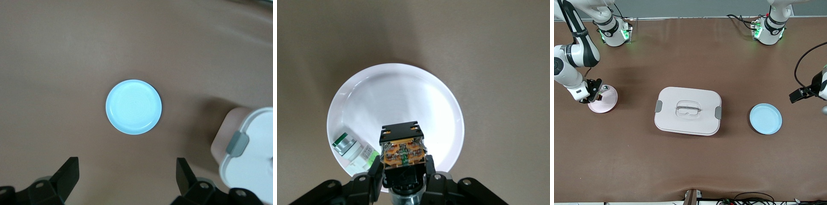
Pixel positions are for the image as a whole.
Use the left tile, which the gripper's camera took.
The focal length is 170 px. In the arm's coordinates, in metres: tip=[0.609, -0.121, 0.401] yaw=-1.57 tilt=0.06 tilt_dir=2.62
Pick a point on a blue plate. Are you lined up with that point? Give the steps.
Blue plate: at (133, 107)
Spot straight below the gripper: (138, 106)
Gap right in the picture ~ -0.016 m
Gap up in the picture ~ -0.004 m
Picture right, in the arm's axes = (cos(yaw), sin(yaw)) = (cos(-1.57), sin(-1.57)) = (0.001, -1.000)
Picture up, in the arm's axes = (-sin(yaw), cos(yaw)) = (1.000, 0.001)
Move = gap right * picture right + gap up * picture up = -0.016 * (0.001, -1.000) + (-0.004) * (1.000, 0.001) = (-0.004, 0.016) m
New position = tip + move = (0.609, -0.121) + (-0.004, 0.016) = (0.605, -0.105) m
Distance to move = sqrt((-0.004)**2 + 0.016**2) = 0.016 m
Lined up (within 0.02 m)? 0.016 < 0.02, so yes
